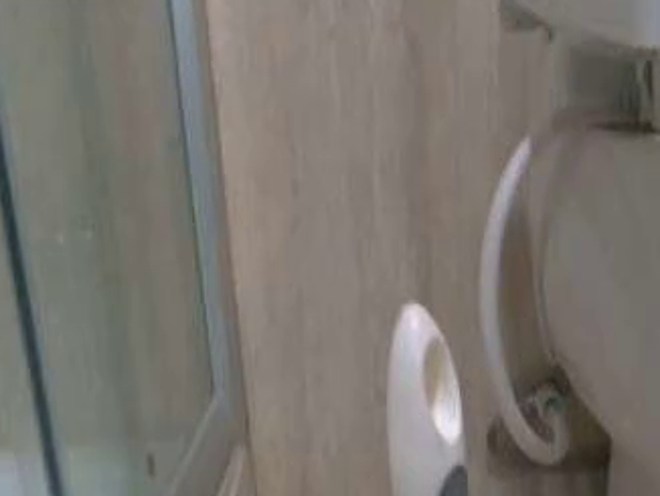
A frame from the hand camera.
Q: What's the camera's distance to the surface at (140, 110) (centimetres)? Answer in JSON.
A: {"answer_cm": 72.2}
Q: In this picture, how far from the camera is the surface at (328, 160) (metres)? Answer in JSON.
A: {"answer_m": 0.765}
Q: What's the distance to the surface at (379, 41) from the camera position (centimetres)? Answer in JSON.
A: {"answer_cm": 74.1}
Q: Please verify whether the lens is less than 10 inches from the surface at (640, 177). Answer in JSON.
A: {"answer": false}
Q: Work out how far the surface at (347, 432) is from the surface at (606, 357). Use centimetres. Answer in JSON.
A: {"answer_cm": 37.2}
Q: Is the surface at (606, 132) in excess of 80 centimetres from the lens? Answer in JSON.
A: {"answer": false}
